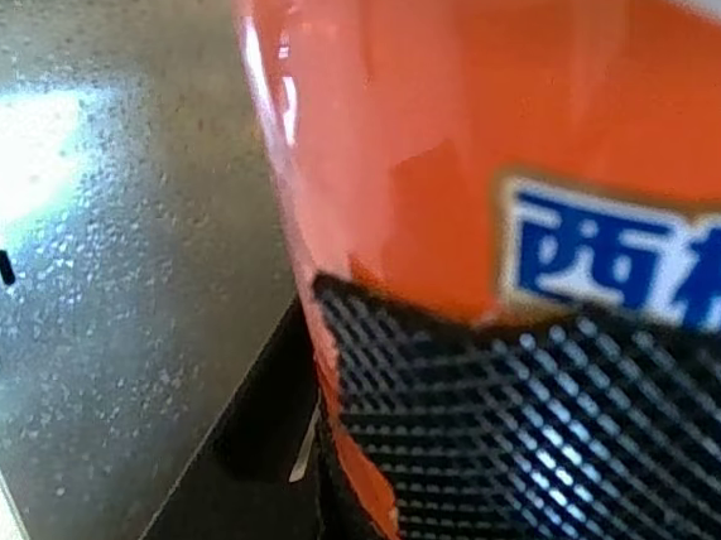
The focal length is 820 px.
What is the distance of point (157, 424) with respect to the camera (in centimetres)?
47.5

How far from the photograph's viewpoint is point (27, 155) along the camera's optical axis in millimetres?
383

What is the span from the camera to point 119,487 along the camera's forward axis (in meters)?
0.47

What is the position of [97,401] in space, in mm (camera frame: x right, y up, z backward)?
(-132, -68, -444)

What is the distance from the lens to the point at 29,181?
386mm

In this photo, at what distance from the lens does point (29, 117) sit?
37.7cm

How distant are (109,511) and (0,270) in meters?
0.15

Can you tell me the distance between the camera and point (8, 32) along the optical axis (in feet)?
1.19

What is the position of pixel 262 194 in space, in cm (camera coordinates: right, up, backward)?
(-5.2, 4.2, -47.3)

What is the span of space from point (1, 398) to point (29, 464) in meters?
0.04

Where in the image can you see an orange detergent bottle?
[676, 131]

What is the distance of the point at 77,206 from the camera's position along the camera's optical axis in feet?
1.33

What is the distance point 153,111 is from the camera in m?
0.42
